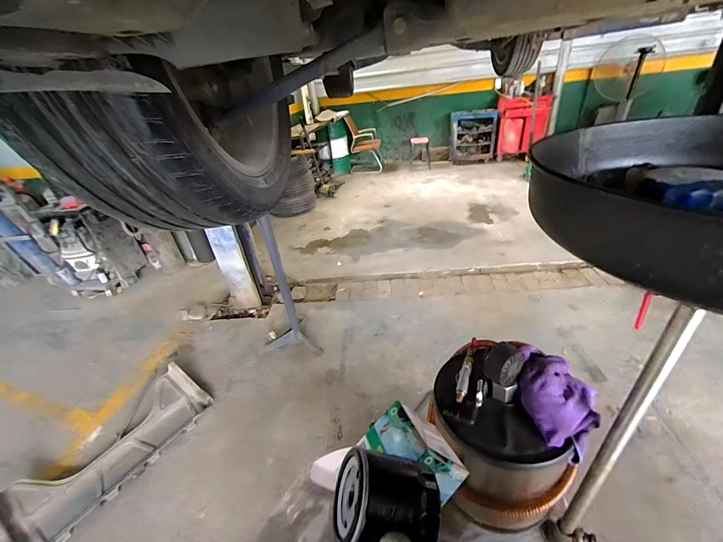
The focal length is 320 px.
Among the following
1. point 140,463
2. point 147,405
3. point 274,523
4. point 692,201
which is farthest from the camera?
point 147,405

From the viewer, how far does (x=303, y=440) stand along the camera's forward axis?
1818 millimetres

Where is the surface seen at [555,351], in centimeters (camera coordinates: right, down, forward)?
(126.2, 52.6, 209.1)

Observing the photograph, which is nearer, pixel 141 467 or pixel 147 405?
pixel 141 467

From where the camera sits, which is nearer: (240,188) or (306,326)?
(240,188)

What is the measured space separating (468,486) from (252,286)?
2.333 m

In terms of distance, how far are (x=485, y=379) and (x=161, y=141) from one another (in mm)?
643

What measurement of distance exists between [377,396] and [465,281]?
1355mm

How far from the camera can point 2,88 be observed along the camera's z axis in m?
0.257

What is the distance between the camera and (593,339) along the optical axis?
6.891 feet

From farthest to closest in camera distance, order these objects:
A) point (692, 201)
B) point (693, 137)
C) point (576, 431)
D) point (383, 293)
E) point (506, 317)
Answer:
point (383, 293) → point (506, 317) → point (576, 431) → point (693, 137) → point (692, 201)

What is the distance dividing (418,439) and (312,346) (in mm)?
1953

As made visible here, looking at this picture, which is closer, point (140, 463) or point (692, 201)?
point (692, 201)

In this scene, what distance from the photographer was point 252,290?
268.3 cm

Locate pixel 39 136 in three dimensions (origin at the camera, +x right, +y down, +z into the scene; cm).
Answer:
(-38.2, -16.0, 38.3)

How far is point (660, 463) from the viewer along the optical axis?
1453 millimetres

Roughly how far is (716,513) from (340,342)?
194.6 cm

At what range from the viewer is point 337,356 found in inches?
88.06

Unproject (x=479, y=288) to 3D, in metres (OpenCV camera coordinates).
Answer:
(0.993, 0.147, 2.704)

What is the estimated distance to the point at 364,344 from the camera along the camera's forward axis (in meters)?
2.198

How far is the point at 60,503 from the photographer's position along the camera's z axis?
1.629 m

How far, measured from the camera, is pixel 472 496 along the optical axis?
0.609 meters

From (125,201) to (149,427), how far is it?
202.3cm
